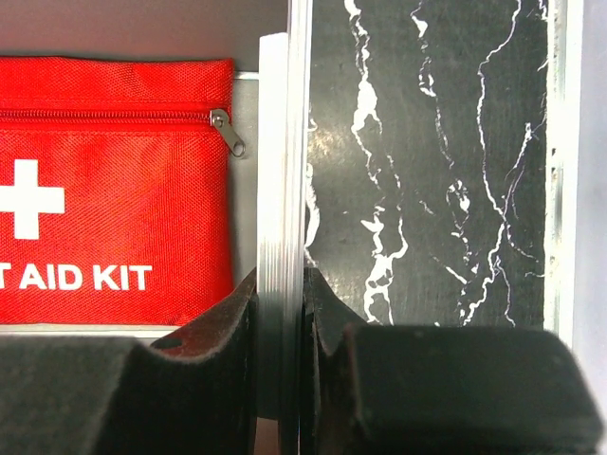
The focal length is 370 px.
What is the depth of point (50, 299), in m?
0.189
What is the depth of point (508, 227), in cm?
23.0
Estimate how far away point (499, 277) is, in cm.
23.5
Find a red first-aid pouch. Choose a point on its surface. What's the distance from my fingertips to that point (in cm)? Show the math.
Where the fingertips would meet: pixel (283, 273), depth: about 14.9 cm
Red first-aid pouch: pixel (115, 229), depth: about 18.5 cm
Forward = object depth - fingertip depth = 18.5 - 14.9 = 3.6 cm
Right of the fingertips: about -8.6 cm
Down from the fingertips: about -1.7 cm
Total distance = sqrt(forward^2 + right^2 + down^2) = sqrt(3.6^2 + (-8.6)^2 + (-1.7)^2) = 9.5 cm
